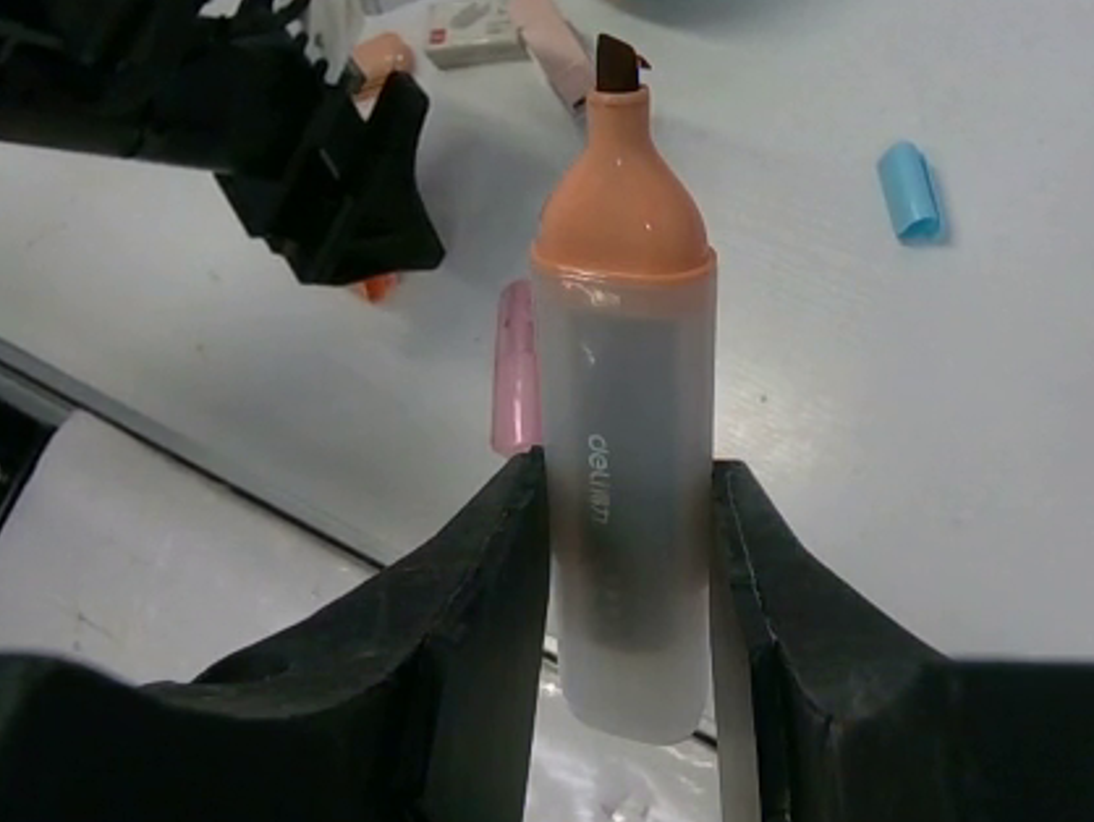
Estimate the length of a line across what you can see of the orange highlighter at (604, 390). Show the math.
True span ≈ 2.2 cm
Edge pixels: (543, 390), (713, 390)
Span in the image = 713 − 543 = 170 px
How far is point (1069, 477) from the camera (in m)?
0.424
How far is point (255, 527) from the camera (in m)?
0.506
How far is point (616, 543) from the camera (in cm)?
13.8
